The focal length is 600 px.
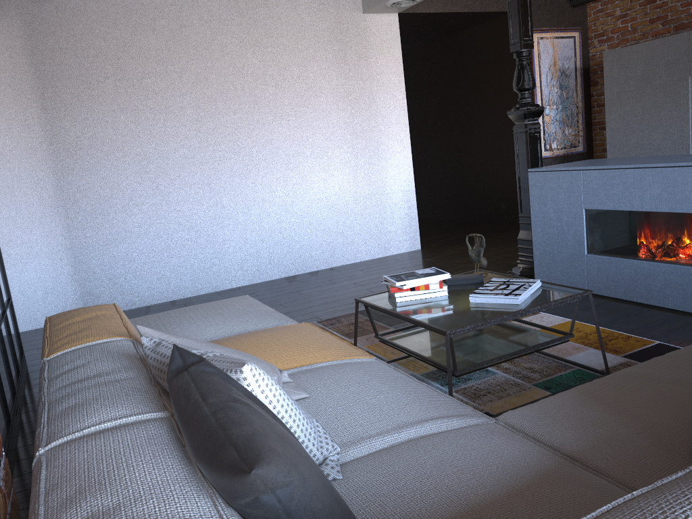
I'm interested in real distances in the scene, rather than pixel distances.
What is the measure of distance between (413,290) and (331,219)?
329 cm

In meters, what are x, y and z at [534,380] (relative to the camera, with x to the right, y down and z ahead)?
(0.84, 0.52, 2.69)

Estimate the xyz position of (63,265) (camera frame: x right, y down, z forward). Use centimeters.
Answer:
(-233, 2, 494)

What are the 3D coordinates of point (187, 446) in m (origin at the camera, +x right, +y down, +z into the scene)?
(-0.27, 0.31, 1.03)

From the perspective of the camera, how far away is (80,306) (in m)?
5.03

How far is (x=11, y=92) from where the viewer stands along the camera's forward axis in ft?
15.2

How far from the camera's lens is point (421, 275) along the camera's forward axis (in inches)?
111

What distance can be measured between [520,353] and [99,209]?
3.86 m

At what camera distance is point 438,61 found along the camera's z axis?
26.4ft

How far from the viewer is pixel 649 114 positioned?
5.85m

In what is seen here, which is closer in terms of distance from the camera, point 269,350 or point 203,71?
point 269,350

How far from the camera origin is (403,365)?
3057 mm

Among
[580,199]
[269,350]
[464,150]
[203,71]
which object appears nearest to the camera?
[269,350]

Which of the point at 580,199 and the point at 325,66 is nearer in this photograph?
the point at 580,199

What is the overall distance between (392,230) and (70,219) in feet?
10.1

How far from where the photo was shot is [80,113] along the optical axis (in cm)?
487

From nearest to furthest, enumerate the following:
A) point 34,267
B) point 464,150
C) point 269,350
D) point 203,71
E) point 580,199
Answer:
point 269,350 → point 580,199 → point 34,267 → point 203,71 → point 464,150

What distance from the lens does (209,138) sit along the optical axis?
5341 millimetres

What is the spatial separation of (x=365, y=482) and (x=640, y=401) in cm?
76

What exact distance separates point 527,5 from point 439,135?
399 centimetres

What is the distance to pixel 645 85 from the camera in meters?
5.83

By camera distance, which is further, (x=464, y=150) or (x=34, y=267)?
(x=464, y=150)

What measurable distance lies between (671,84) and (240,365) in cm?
579
